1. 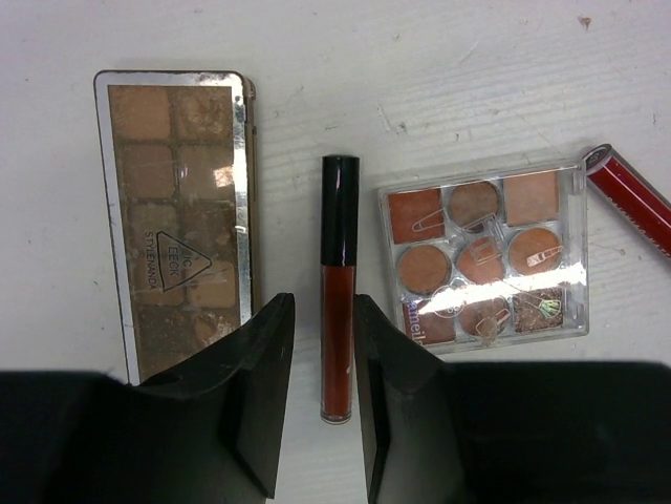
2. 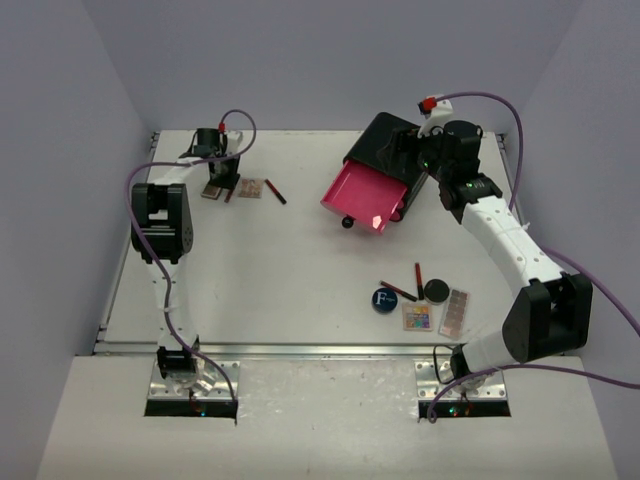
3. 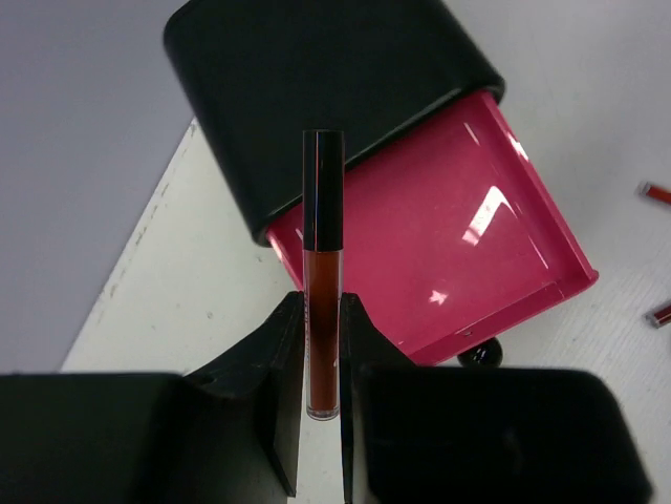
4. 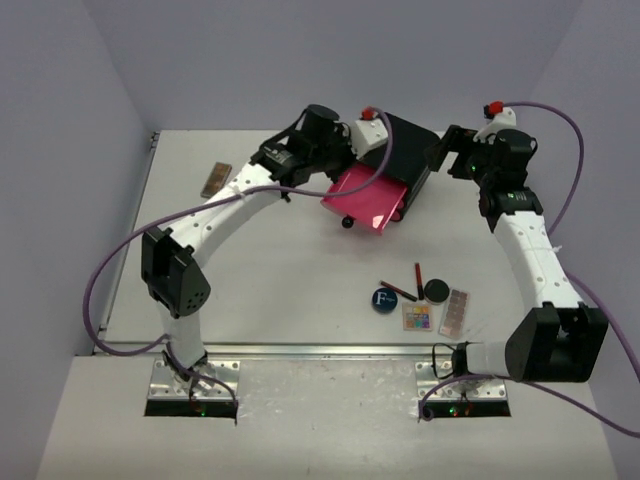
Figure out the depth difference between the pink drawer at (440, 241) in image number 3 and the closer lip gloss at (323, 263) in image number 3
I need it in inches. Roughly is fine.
6 inches
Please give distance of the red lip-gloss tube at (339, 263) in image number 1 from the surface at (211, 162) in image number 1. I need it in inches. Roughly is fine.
2 inches
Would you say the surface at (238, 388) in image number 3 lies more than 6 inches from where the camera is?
No
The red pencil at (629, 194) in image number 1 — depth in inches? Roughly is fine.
6 inches
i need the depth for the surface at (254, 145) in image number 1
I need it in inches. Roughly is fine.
6 inches
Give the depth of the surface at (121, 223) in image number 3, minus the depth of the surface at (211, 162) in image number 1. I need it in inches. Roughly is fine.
14 inches
